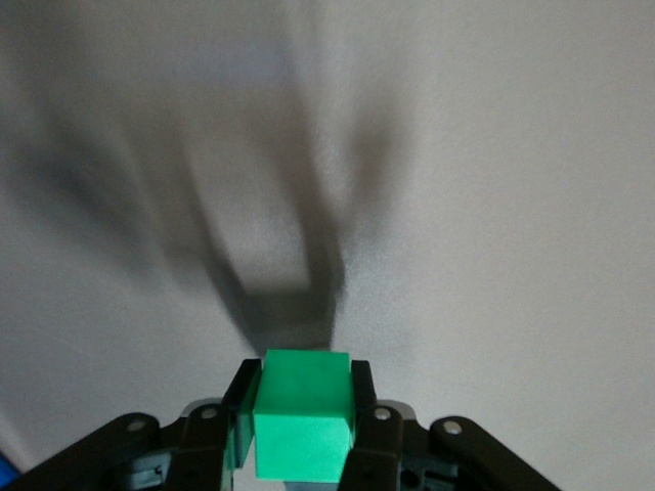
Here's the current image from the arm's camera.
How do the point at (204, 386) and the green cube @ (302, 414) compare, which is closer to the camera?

green cube @ (302, 414)

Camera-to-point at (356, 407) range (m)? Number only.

0.126

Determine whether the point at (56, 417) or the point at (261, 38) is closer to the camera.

point at (261, 38)

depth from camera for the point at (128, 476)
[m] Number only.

0.103

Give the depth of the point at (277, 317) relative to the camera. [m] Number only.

0.171

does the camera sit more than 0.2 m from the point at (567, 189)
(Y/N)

N

